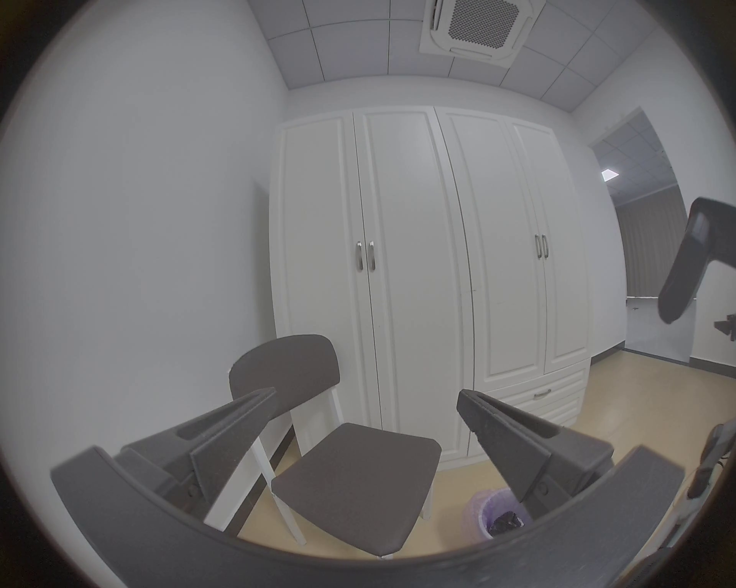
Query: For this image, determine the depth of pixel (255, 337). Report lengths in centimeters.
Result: The depth is 91.5cm.
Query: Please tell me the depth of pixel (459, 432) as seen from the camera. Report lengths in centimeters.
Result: 73.4cm or so.
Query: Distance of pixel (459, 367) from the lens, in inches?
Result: Estimated at 28.8in.
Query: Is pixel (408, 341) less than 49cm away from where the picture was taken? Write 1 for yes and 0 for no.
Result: 0
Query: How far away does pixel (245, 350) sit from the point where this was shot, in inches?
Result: Looks like 32.3in.
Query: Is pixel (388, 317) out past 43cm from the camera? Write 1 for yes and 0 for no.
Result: 1
